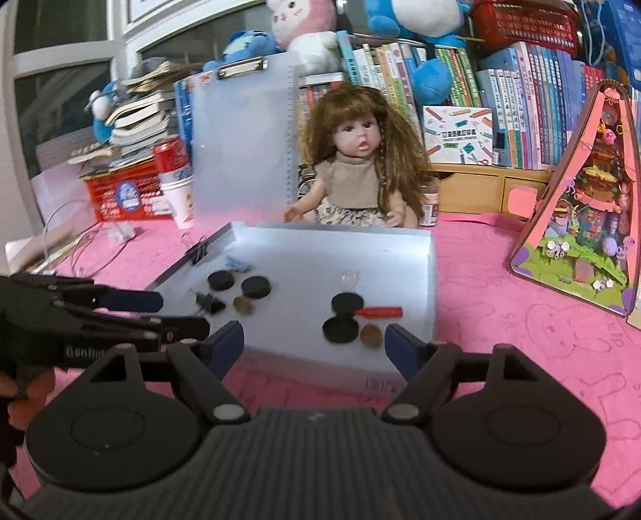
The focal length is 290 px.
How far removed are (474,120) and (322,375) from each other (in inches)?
17.45

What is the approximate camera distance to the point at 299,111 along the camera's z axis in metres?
0.449

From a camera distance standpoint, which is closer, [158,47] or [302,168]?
[302,168]

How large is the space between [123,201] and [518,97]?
897 mm

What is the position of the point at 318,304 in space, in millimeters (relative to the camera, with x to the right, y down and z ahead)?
(2, 53, 312)

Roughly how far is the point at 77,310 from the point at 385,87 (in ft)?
1.788

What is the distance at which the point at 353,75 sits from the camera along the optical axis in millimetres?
456

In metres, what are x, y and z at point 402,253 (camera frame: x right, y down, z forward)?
(0.111, -0.002, 0.379)

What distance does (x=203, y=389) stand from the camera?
6.3cm

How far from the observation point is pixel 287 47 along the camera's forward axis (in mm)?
519

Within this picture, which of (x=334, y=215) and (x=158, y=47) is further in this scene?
(x=158, y=47)

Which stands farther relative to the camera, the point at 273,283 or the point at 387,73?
the point at 387,73

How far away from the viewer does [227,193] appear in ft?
1.705

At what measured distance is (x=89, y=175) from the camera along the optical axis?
0.624 meters

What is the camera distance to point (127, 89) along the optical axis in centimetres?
56.8

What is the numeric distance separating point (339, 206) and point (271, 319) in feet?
0.760

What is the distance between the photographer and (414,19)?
1.260ft
